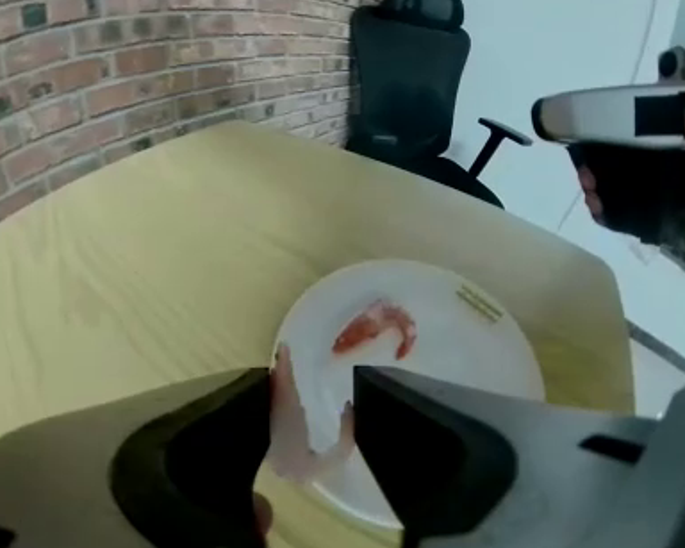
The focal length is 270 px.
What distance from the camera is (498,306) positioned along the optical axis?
17.4cm

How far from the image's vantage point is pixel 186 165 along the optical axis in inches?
11.04

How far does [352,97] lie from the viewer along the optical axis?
96.8cm

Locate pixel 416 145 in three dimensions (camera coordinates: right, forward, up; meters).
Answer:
(0.319, 1.025, 0.524)

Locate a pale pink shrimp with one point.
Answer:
(300, 416)

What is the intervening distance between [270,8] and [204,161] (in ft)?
1.802

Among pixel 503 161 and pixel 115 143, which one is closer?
pixel 115 143

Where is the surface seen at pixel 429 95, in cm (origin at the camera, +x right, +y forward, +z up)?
(36.2, 90.8, 69.1)

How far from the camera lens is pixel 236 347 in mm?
148

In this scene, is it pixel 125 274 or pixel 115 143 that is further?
pixel 115 143

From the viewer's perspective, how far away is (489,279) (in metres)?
0.207

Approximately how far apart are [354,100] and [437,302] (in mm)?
1086

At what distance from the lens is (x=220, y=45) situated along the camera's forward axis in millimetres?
431

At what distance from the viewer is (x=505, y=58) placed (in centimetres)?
84.8

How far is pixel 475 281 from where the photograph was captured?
205 millimetres

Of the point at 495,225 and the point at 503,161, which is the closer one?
the point at 495,225

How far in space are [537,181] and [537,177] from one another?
0.72 inches

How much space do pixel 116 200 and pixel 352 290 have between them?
26.5cm
